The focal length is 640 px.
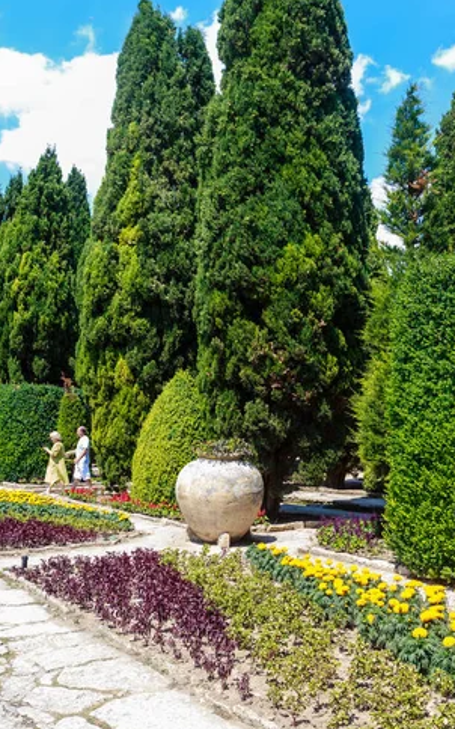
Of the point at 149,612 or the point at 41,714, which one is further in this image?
the point at 149,612

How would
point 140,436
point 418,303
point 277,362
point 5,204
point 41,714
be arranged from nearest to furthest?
point 41,714
point 418,303
point 277,362
point 140,436
point 5,204

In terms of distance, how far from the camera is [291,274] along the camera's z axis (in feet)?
32.3

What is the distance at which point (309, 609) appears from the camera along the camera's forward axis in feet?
14.9

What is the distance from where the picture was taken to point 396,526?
666cm

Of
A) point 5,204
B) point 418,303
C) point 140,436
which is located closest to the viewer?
point 418,303

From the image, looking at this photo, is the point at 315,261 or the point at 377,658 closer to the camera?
the point at 377,658

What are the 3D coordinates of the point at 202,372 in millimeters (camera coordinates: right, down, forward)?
(-414, 143, 10612)

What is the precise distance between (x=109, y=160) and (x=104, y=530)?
9.12 metres

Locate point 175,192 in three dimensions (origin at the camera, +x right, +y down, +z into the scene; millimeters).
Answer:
(-1095, -3616, 13609)

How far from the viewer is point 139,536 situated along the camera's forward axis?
875 cm

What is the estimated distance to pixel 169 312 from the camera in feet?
43.5

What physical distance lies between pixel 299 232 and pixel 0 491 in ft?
25.1

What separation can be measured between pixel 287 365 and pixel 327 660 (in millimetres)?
6597

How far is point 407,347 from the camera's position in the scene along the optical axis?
6902 millimetres

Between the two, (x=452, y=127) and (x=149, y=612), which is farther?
(x=452, y=127)

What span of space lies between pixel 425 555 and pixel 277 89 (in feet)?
24.4

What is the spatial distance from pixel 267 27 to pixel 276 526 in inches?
309

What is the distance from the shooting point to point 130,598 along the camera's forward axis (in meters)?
5.02

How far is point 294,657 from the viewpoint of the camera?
3.38m

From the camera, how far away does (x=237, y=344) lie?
9.94 meters

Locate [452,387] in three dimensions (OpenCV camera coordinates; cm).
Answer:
(223, 24, 635)

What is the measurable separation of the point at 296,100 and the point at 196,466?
236 inches
